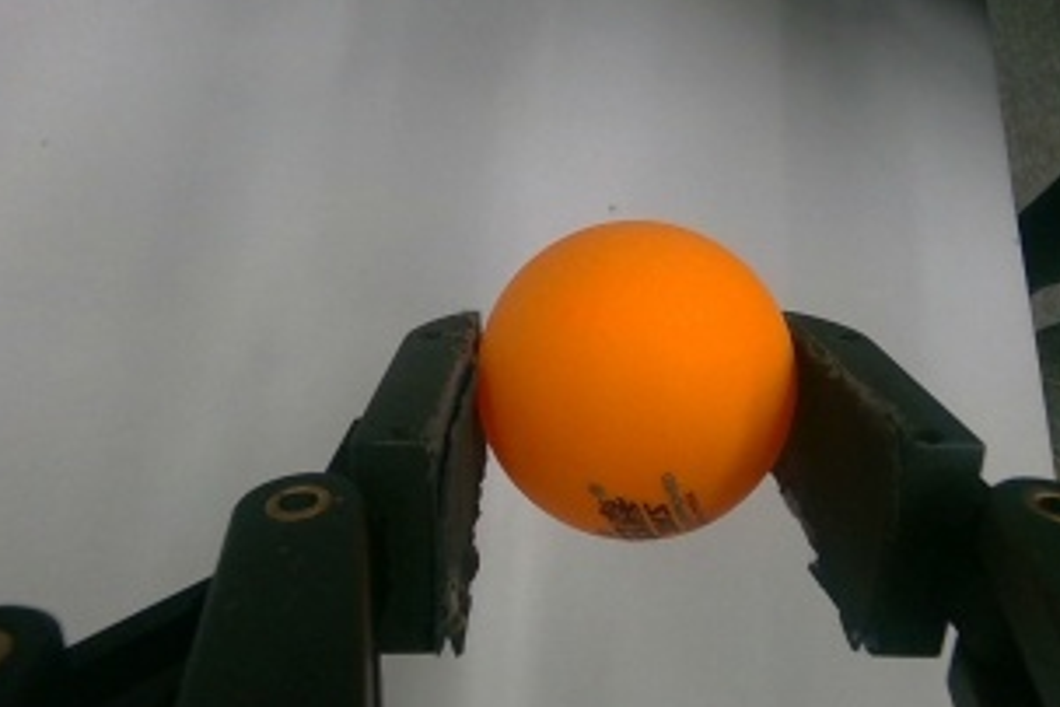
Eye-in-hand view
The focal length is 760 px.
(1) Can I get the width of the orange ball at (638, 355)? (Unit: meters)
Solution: 0.033m
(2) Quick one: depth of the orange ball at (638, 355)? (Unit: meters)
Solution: 0.071m
